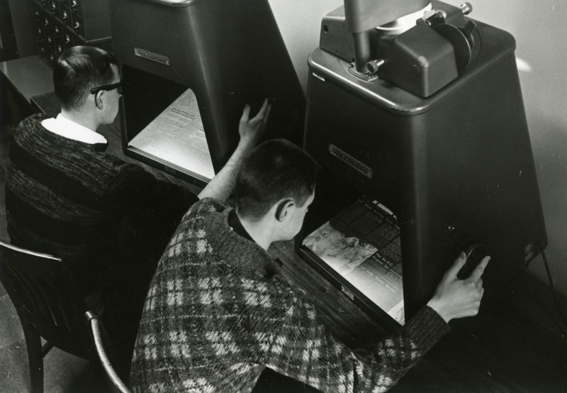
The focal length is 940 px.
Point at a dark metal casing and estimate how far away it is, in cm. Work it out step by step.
Pixel: (434, 160)
Edges: (311, 54), (539, 252)
Span in pixels = √((539 - 311)² + (252 - 54)²) = 302 px
Actual span ≈ 75.5 cm
Depth = focal length × actual span / span in pixels = 940 × 75.5 / 302 = 235.0 cm
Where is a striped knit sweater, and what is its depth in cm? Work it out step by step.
Pixel: (85, 199)
Edges: (7, 172), (174, 228)
Span in pixels = √((174 - 7)² + (228 - 172)²) = 176 px
Actual span ≈ 54.2 cm
Depth = focal length × actual span / span in pixels = 940 × 54.2 / 176 = 289.5 cm
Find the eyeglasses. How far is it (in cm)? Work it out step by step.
Pixel: (110, 87)
Edges: (91, 90), (127, 84)
Span in pixels = √((127 - 91)² + (90 - 84)²) = 36 px
Actual span ≈ 11.9 cm
Depth = focal length × actual span / span in pixels = 940 × 11.9 / 36 = 310.7 cm
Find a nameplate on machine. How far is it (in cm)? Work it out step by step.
Pixel: (350, 160)
Edges: (329, 146), (371, 174)
Span in pixels = √((371 - 329)² + (174 - 146)²) = 50 px
Actual span ≈ 13.2 cm
Depth = focal length × actual span / span in pixels = 940 × 13.2 / 50 = 248.2 cm
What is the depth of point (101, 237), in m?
2.94
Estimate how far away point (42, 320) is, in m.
2.84
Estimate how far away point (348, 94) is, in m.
2.33
